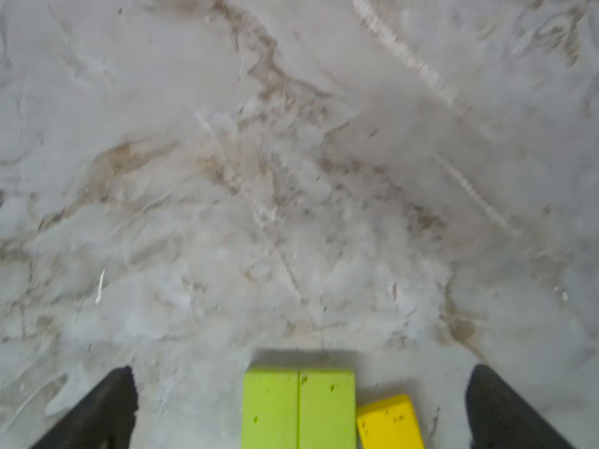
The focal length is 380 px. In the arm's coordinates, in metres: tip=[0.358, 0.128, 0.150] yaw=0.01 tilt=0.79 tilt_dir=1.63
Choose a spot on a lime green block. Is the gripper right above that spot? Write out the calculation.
Lime green block: at (327, 387)
Where the gripper would land: (315, 343)
Error right in the image ~ 0.007 m
Error up in the image ~ -0.020 m
Image right, in the arm's axes = (cos(yaw), sin(yaw)) = (cos(0.01), sin(0.01)) = (1.000, 0.010)
Image up, in the arm's axes = (-sin(yaw), cos(yaw)) = (-0.010, 1.000)
Move = error right * image right + error up * image up = 0.007 * (1.000, 0.010) + (-0.020) * (-0.010, 1.000) = (0.007, -0.020) m
Target = tip + move = (0.358, 0.128) + (0.007, -0.020) = (0.365, 0.108) m
Distance to move = sqrt(0.007**2 + (-0.020)**2) = 0.021 m
Lined up (within 0.02 m)? 0.021 >= 0.02, so no
